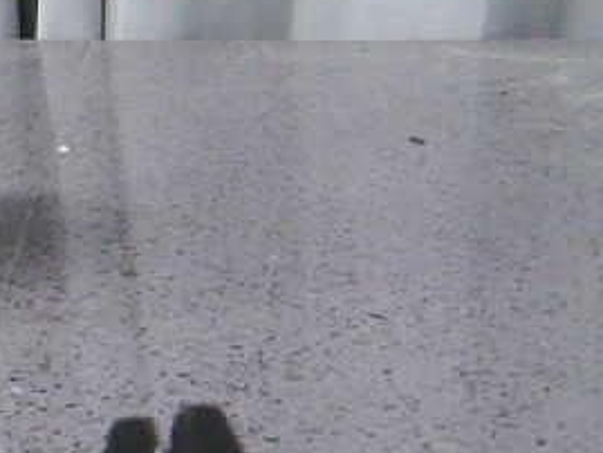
Query: At what distance from the camera does the spot at (x=140, y=267) appear? No need to be exact.
Result: 15 inches
Query: Which one is more distant from the lens: the spot at (x=30, y=312) or the spot at (x=498, y=449)?
Result: the spot at (x=30, y=312)
Query: Which of the spot at (x=68, y=250) and the spot at (x=471, y=355) is at the front, depth-wise?
Result: the spot at (x=471, y=355)
Query: How far would I have to move to get from the spot at (x=498, y=449) to the spot at (x=140, y=267) in a straight line? No need to be exact.
Result: 6 inches
Query: How much distance lies between the spot at (x=30, y=312) and the spot at (x=379, y=220), point to point? No need to be exact.
Result: 6 inches
Query: If you stretched a string from the spot at (x=471, y=355) straight to the spot at (x=451, y=223), how long would it be? No need to be exact.
Result: 4 inches
Query: Tell me the distance from the viewpoint to the spot at (x=379, y=220). No need to be exact.
Result: 17 inches
Query: depth of the spot at (x=451, y=223)
No need to be exact.
Result: 17 inches
